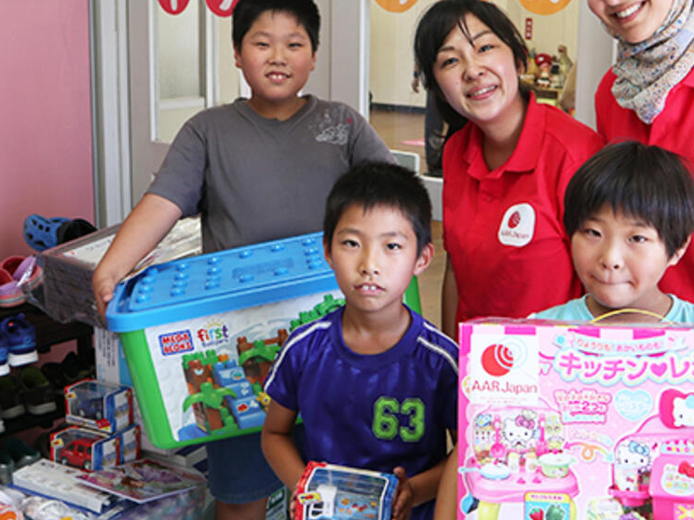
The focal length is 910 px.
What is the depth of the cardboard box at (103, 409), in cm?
221.1
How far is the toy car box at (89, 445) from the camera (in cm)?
210.2
